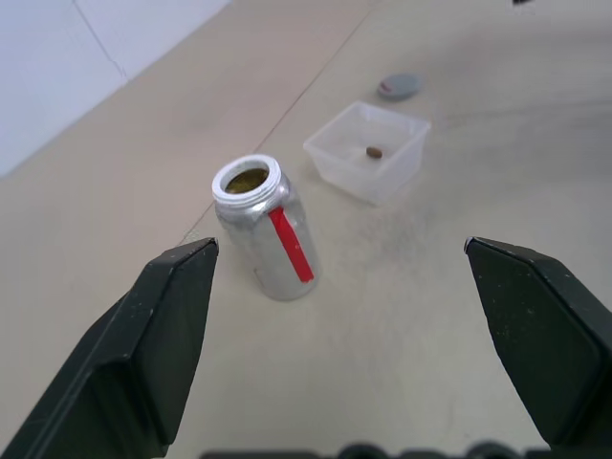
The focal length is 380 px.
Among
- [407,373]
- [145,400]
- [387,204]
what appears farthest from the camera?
[387,204]

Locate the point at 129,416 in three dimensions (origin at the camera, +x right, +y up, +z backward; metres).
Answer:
(-0.030, -0.031, -0.062)

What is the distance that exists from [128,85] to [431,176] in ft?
1.679

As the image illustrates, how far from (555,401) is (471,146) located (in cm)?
30.7

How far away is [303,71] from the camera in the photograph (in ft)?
1.630

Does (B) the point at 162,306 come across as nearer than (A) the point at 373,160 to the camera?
Yes

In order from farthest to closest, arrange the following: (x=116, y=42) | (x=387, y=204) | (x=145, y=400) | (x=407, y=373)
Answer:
(x=116, y=42) → (x=387, y=204) → (x=407, y=373) → (x=145, y=400)

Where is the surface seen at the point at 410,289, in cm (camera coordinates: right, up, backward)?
(7.3, -4.1, -26.3)

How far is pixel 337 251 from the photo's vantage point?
29.8 cm

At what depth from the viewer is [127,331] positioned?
0.202 feet

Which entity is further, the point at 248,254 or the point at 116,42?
the point at 116,42

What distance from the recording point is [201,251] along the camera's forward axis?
8.9cm

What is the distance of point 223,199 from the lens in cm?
22.4

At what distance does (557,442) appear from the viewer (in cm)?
6.7

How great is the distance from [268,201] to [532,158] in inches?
9.23

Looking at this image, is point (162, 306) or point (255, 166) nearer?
point (162, 306)

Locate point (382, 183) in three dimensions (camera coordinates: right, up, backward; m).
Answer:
(0.062, 0.039, -0.308)

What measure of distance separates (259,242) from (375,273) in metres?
0.093

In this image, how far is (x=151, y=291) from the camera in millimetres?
69

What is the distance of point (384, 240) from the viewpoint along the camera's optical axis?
296 millimetres

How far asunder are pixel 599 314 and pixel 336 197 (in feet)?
0.904

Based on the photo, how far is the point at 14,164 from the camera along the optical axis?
538mm

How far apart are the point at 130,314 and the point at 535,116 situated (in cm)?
38.7
